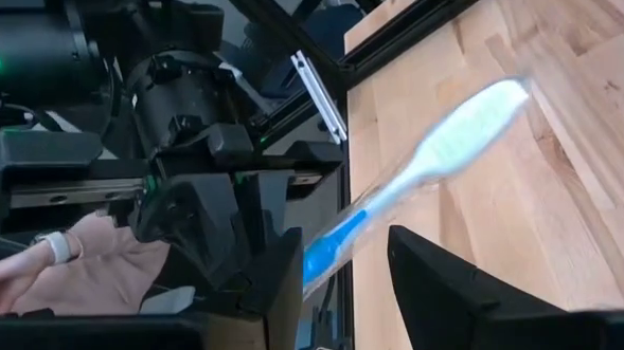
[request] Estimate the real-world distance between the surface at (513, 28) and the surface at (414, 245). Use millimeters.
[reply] Estimated: 407 millimeters.
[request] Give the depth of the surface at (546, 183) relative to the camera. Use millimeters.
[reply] Roughly 278 millimeters.
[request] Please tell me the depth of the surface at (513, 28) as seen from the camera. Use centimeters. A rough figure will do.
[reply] 39 centimeters from the camera.
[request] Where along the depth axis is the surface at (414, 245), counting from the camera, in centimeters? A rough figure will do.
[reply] 9 centimeters or so.
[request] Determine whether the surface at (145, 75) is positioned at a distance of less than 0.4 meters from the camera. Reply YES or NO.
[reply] YES
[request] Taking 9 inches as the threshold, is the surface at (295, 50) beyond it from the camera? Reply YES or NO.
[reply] YES
